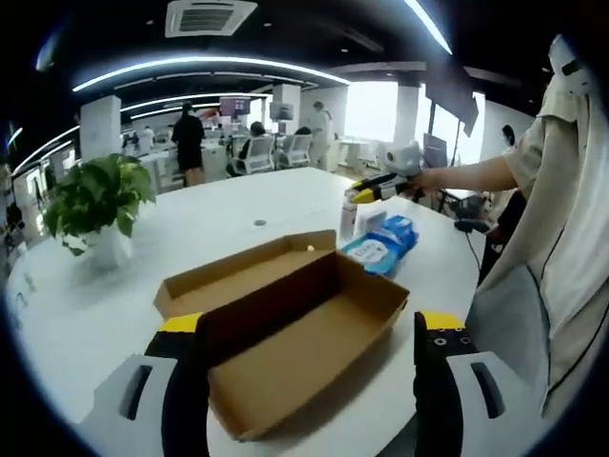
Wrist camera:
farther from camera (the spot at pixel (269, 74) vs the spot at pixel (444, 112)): The spot at pixel (269, 74).
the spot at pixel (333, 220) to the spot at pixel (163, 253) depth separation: 23 cm.
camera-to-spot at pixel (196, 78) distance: 358 cm.
